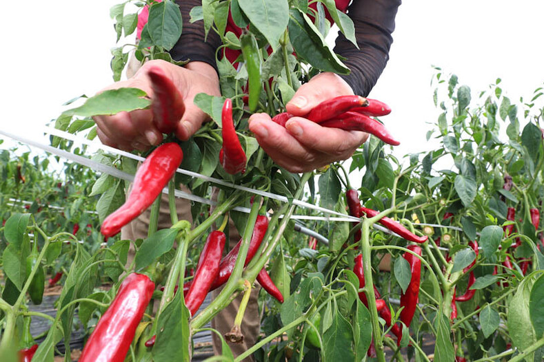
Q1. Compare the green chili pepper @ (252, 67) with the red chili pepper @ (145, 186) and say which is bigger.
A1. red chili pepper

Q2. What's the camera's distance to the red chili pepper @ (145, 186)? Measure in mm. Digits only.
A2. 570

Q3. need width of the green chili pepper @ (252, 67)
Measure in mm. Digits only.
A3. 14

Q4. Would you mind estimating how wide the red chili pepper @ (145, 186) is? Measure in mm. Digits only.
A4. 29

